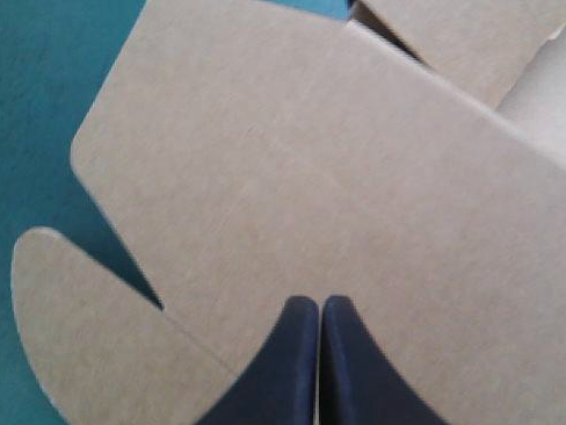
Along the camera's viewing axis, the point at (92,251) is 36.6 cm out.
The point at (427,390) lies at roughly 22.6 cm from the camera.
Looking at the point at (46,108) and the point at (378,424), what sits nearer the lens is the point at (378,424).
The depth of the point at (232,407) is 8.0 cm.
The depth of the point at (24,41) is 39.8 cm.
Measured from the camera, the point at (9,155) is 38.7 cm away.
